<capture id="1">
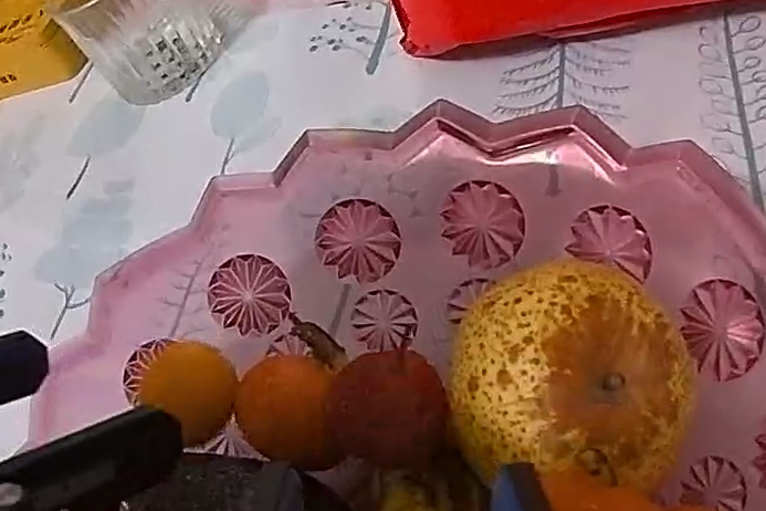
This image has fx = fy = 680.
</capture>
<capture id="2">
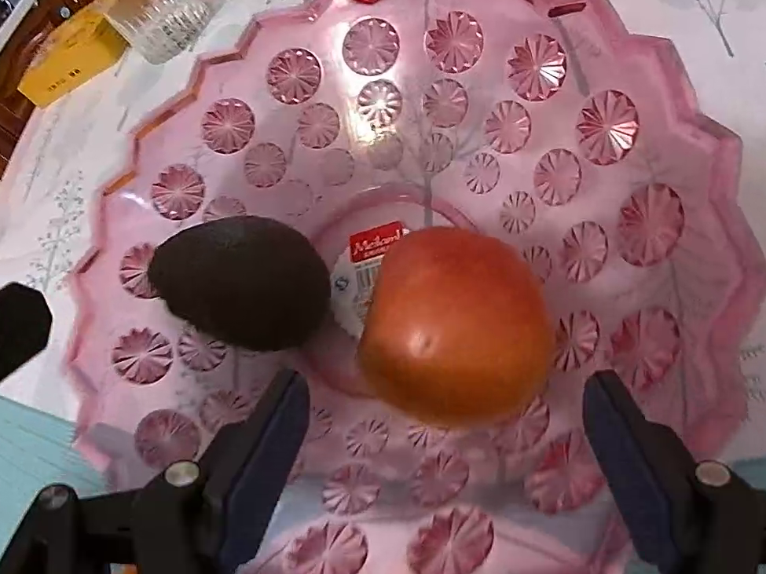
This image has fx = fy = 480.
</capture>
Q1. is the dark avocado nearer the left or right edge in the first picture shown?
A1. Left

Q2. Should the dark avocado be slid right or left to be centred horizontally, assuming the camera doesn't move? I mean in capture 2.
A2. Right

